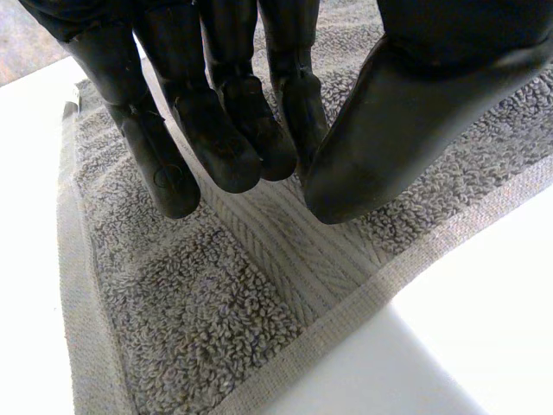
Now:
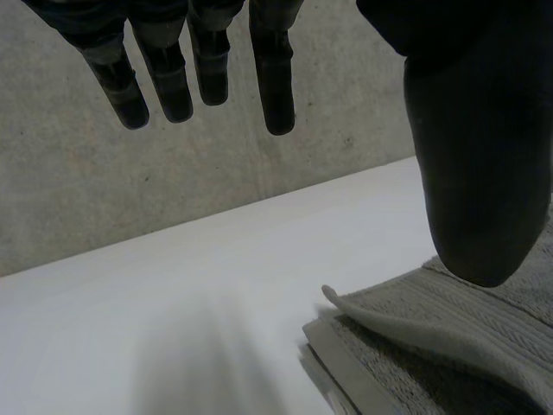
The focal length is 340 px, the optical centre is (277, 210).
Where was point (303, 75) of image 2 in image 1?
out of view
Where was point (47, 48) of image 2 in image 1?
out of view
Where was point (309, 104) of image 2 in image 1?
out of view
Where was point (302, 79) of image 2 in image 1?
out of view
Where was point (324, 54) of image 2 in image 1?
out of view
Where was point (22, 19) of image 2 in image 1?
out of view
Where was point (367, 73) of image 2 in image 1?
out of view
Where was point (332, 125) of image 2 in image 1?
out of view
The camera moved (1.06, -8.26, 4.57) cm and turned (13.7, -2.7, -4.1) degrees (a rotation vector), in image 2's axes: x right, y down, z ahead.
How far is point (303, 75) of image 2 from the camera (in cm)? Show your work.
Same point in image 1: out of view, so can't triangulate
Depth ~ 70.3 cm
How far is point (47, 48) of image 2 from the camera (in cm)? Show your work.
Same point in image 1: out of view, so can't triangulate
Depth ~ 53.8 cm
